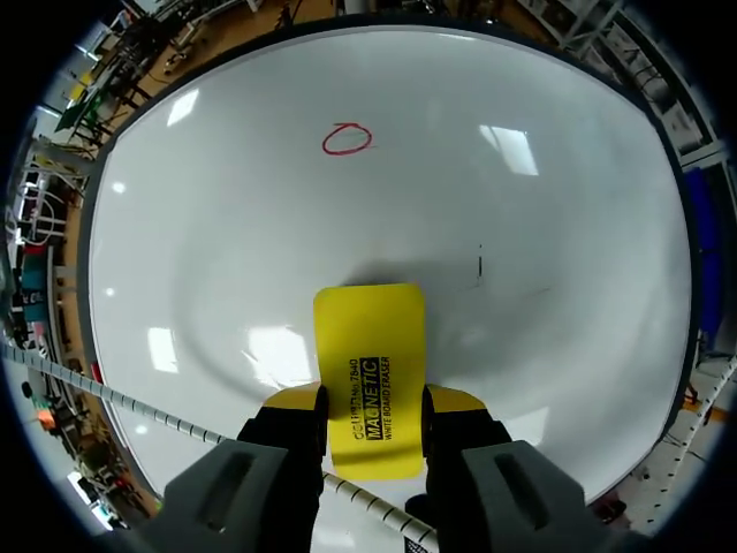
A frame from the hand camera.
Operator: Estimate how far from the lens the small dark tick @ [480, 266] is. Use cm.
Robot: around 13.0cm
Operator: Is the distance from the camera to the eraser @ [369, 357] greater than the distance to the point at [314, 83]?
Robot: no
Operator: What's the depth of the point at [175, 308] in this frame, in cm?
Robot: around 14.0cm
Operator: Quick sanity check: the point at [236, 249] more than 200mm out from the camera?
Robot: no
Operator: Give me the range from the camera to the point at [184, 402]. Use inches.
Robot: around 5.5in
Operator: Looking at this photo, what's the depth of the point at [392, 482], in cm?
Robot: around 13.1cm
